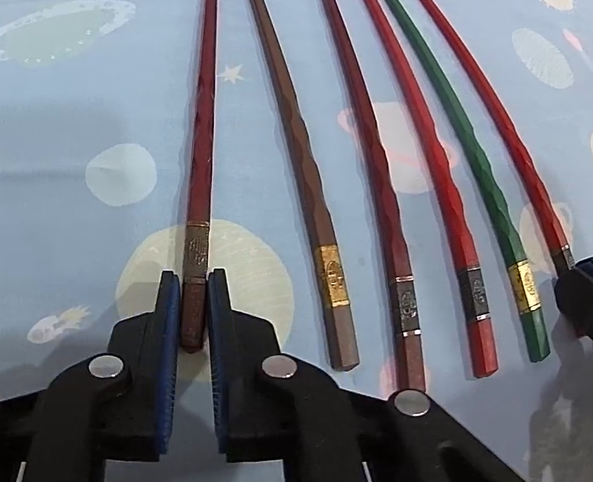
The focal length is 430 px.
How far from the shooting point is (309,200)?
0.483ft

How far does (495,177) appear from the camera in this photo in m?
0.173

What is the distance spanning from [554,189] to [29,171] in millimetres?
226

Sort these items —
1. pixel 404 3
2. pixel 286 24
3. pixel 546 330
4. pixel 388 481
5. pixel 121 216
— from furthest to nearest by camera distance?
1. pixel 404 3
2. pixel 286 24
3. pixel 546 330
4. pixel 121 216
5. pixel 388 481

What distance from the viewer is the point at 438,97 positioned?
182mm

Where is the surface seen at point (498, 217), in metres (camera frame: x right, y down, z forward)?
(0.084, -0.006, 0.164)

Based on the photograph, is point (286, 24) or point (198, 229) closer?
point (198, 229)

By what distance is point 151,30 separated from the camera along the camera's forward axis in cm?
15.9

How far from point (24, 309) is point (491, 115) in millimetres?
207

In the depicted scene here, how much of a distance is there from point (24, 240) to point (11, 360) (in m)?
0.041

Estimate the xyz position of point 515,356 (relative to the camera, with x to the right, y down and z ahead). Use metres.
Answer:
(0.086, 0.046, 0.148)

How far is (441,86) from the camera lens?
0.593ft

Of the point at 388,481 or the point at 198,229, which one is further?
the point at 198,229

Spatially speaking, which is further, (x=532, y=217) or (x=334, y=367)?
(x=532, y=217)

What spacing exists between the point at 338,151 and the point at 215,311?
83 millimetres

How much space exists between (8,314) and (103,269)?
0.115 ft

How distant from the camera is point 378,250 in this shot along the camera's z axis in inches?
5.85

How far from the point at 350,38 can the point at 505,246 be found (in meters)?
0.111

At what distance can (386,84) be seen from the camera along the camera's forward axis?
0.176 meters

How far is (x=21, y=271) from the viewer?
0.117 m

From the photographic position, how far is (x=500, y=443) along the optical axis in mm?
135

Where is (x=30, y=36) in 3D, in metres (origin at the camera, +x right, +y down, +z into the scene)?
(-0.113, -0.088, 0.145)

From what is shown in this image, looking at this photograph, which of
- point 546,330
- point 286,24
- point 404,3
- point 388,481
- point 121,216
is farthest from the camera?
point 404,3
